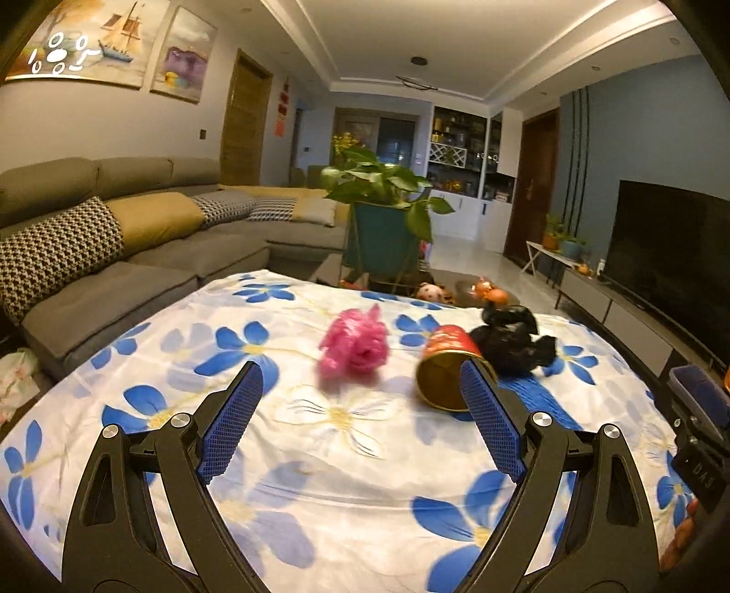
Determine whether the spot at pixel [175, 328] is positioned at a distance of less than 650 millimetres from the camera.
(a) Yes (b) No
a
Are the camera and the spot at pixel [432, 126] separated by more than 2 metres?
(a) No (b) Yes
b
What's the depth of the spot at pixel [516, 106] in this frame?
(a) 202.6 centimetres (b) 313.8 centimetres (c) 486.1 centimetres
b
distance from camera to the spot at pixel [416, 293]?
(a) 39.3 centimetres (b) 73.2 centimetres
b
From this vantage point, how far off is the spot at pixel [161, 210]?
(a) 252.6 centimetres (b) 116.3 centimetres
b
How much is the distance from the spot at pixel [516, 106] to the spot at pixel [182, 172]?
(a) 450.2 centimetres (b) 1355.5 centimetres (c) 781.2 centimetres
a
